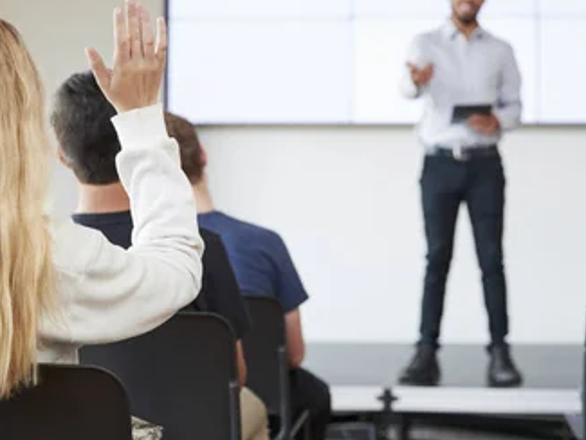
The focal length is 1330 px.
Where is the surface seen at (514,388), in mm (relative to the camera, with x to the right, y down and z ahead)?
(848, 643, 5132)

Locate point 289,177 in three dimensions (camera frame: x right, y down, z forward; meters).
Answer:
(-0.02, -0.21, 6.53)

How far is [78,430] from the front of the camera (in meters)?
1.71

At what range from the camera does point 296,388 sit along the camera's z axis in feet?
12.1

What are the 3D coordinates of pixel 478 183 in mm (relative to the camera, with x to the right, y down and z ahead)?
(749, -149, 5381)

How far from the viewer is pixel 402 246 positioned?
653 centimetres

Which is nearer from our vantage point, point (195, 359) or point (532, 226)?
point (195, 359)

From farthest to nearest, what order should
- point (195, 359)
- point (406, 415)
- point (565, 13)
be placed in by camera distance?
point (565, 13), point (406, 415), point (195, 359)

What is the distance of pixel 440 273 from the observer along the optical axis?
5396 millimetres

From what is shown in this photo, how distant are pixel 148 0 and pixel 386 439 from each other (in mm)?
2480

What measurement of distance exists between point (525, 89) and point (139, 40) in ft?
15.7

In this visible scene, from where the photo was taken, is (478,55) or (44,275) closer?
(44,275)

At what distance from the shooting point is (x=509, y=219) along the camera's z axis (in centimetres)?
646

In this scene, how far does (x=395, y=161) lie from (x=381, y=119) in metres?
0.23

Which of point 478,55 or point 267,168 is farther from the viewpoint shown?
point 267,168

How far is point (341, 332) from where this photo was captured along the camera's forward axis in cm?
658

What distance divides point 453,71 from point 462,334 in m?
1.53

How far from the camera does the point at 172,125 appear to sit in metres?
3.03

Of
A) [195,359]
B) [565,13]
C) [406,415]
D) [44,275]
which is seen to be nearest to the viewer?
[44,275]

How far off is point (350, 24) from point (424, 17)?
0.36 metres

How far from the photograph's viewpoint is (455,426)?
5705 millimetres

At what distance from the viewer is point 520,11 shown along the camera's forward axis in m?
6.30

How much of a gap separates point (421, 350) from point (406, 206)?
1311mm
